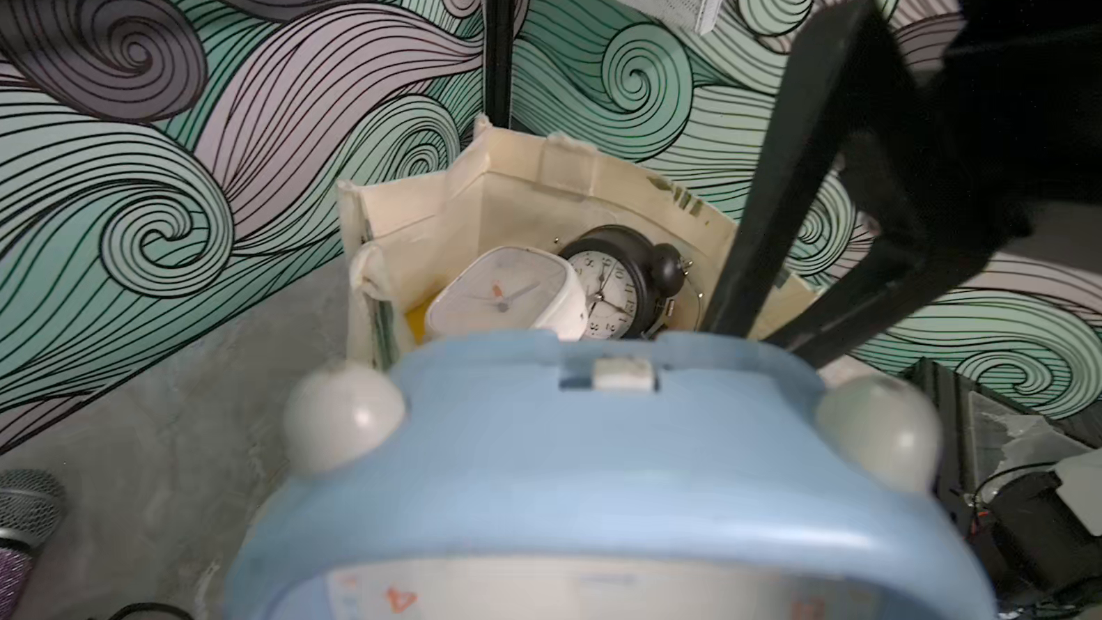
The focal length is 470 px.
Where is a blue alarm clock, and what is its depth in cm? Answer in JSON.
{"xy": [607, 485], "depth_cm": 4.5}
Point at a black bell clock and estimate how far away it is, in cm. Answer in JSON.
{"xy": [614, 280], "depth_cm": 34.4}
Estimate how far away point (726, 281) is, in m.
0.102
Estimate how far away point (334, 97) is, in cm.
52.4
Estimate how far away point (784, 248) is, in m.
0.098
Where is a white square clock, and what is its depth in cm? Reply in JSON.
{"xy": [513, 297], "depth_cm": 31.7}
